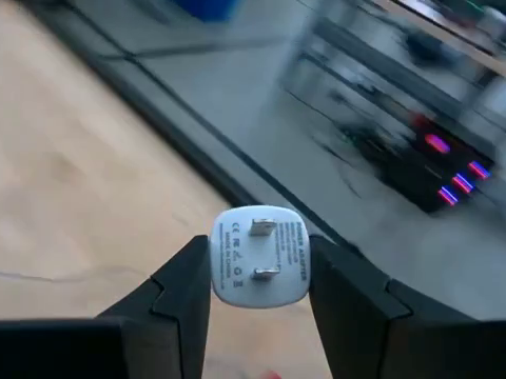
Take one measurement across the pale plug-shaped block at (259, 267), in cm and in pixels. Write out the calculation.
Actual size ≈ 2.9 cm
Edge pixels: (259, 205), (259, 307)
Apparent size = 307 - 205 = 102 px
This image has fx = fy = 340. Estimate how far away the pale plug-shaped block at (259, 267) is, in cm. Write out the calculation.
Distance from the camera = focal length · actual size / apparent size = 340 · 2.9 / 102 = 9.7 cm
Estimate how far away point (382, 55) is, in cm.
225.5
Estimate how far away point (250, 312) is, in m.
0.300
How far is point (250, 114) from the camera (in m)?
2.172
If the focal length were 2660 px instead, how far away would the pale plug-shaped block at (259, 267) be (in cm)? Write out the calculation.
Distance from the camera = focal length · actual size / apparent size = 2660 · 2.9 / 102 = 75.6 cm
